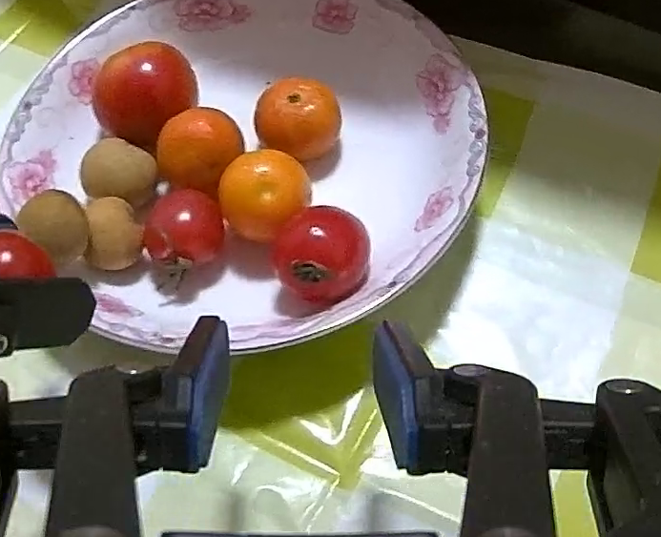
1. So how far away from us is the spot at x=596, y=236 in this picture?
About 0.255 meters.
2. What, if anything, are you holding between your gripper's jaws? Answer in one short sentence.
I'm not holding anything between my jaws.
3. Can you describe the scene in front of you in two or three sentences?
A white plate decorated with pink flowers holds a mix of round red, orange and tan fruits. It rests on a shiny green and white checked table covering. The dark jaws of my gripper are open in the foreground, near the edge of the plate.
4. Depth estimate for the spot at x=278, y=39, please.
About 0.302 meters.
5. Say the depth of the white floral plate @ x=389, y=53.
About 0.283 meters.
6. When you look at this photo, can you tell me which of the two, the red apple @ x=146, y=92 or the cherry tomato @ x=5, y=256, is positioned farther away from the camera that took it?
The red apple.
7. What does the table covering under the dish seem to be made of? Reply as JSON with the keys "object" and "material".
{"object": "table covering", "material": "plastic"}
